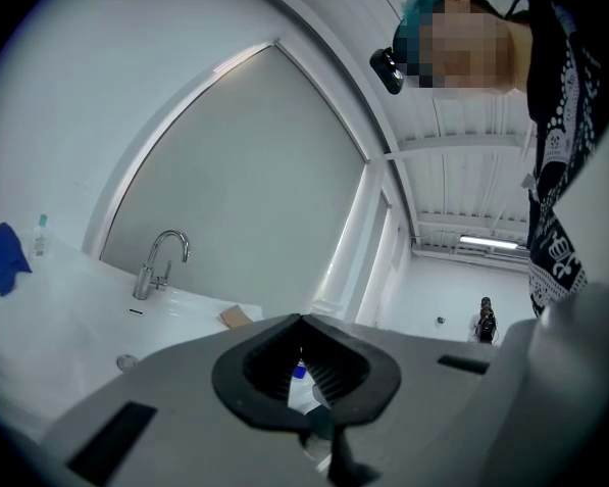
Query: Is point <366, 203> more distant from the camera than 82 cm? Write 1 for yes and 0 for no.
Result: 1
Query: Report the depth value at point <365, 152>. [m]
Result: 1.671
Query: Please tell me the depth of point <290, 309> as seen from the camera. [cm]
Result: 118.8
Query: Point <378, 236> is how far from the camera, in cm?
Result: 231.6
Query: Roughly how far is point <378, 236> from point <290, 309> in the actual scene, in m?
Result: 1.838
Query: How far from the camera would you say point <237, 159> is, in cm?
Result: 73.7
